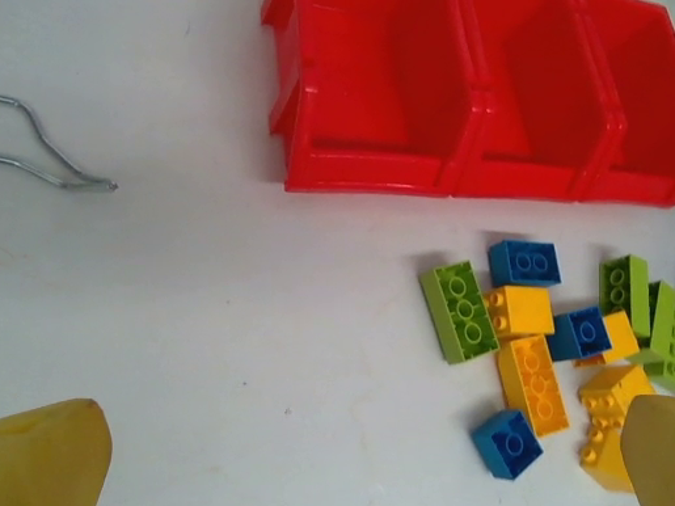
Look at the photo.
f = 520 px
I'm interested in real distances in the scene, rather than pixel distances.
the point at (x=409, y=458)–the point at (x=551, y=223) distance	22.8cm
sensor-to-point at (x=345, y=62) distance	38.9cm
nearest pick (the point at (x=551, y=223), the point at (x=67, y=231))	the point at (x=67, y=231)
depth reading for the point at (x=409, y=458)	32.3cm
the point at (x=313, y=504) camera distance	29.5cm
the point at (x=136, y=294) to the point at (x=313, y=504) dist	15.4cm
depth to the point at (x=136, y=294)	29.1cm
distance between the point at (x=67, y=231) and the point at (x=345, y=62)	22.9cm
